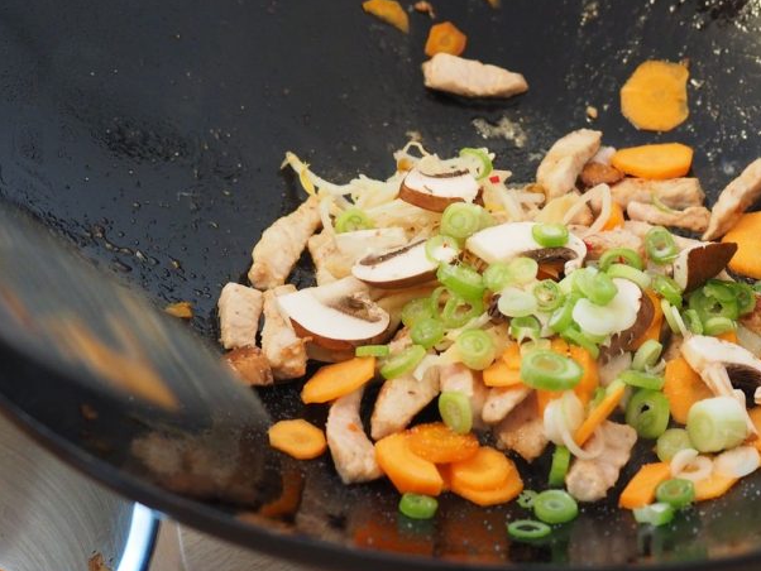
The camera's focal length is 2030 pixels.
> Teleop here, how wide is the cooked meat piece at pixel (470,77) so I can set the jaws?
Maybe 0.012 meters.
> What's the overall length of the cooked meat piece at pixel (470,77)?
Estimated 0.033 meters.
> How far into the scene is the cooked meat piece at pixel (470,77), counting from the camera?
0.628 meters.
